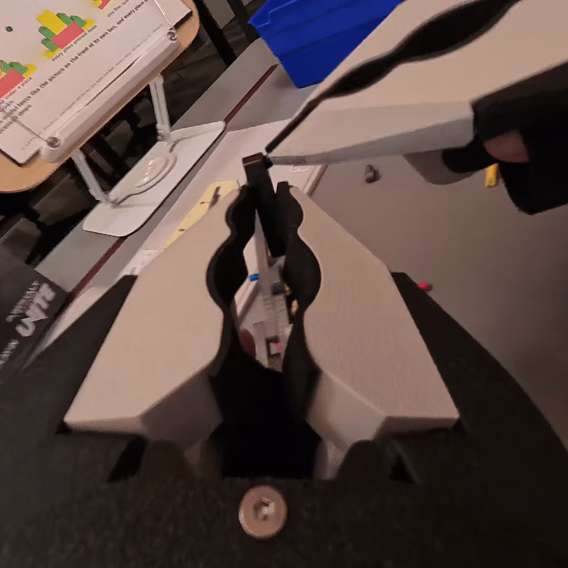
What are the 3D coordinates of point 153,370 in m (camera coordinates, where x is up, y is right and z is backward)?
(-0.015, -0.024, -0.074)

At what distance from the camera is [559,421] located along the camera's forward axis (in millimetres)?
170

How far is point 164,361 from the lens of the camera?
76 mm

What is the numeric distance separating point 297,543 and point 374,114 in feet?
0.33

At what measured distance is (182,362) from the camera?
75 mm

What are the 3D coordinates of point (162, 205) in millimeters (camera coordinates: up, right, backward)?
(102, -156, -480)

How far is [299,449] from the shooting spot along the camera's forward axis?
200 millimetres

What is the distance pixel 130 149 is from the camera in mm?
2603

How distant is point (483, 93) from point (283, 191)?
0.205ft

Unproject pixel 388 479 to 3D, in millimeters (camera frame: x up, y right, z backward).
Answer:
(-28, 15, -63)

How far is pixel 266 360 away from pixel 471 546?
0.19 meters

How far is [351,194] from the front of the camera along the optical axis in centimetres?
31.5

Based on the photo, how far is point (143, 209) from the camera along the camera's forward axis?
19.34 inches

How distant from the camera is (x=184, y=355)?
0.08 metres

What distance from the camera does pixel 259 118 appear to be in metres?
0.50

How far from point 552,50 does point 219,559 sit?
120mm
